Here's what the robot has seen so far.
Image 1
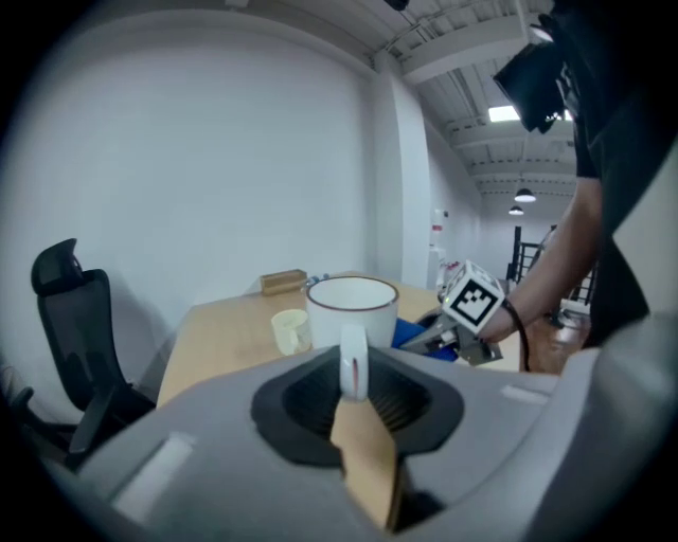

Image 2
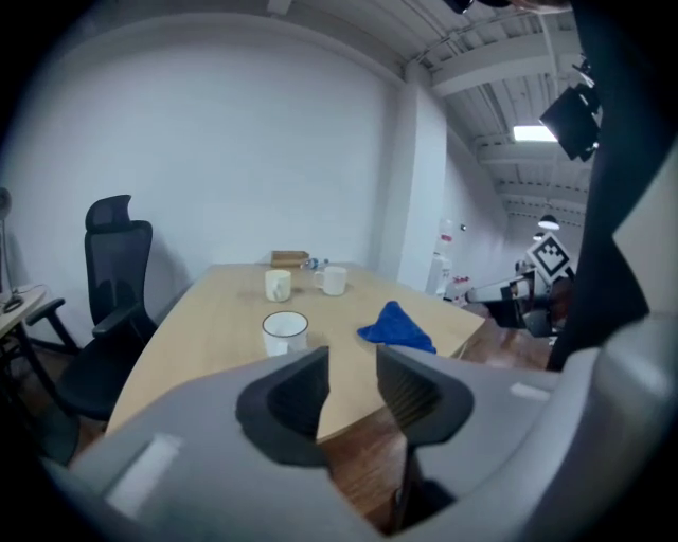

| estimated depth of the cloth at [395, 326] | 14.4 in |
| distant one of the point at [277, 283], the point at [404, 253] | the point at [404, 253] |
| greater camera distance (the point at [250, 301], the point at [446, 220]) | the point at [446, 220] |
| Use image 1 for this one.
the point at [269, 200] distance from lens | 29.8 in |
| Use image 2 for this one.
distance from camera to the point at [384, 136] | 43.8 in |
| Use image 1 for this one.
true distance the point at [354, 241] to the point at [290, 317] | 33.3 in |
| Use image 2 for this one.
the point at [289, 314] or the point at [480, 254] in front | the point at [289, 314] |
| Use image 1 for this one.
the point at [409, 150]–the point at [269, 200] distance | 43.9 in |
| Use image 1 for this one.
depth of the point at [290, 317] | 15.4 in |
